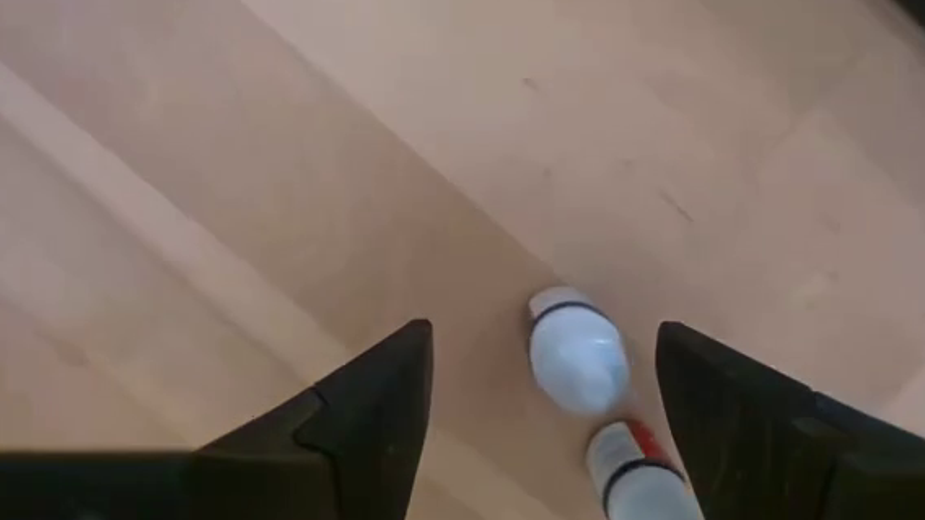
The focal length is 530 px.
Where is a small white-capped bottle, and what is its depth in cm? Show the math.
Pixel: (578, 362)
Edges: (530, 351), (624, 351)
Apparent size = 624 − 530 = 94 px
True size ≈ 1.9 cm
Depth = focal length × true size / apparent size = 530 × 1.9 / 94 = 10.7 cm
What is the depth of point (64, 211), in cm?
12.1
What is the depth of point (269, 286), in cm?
12.3
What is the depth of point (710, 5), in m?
0.116
